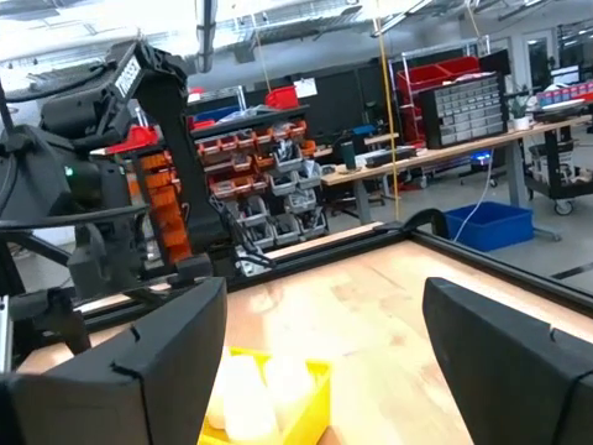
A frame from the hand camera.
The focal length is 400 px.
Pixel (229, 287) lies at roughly 0.70 m from the camera.
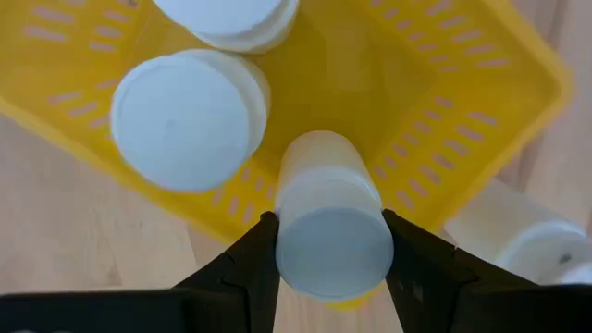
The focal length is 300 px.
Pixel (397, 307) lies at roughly 0.09 m from the camera.
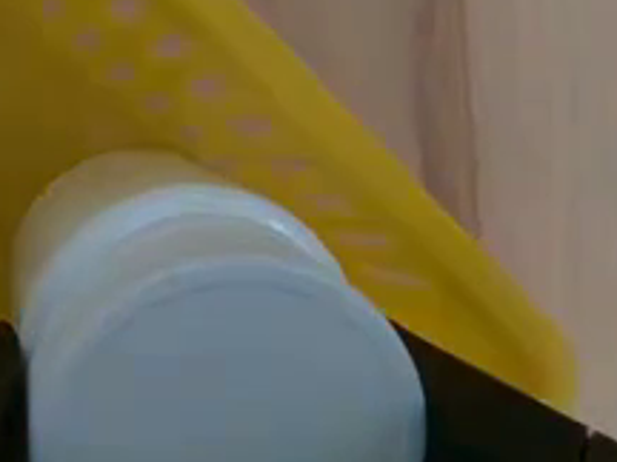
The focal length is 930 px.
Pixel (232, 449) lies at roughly 0.08 m from the camera.
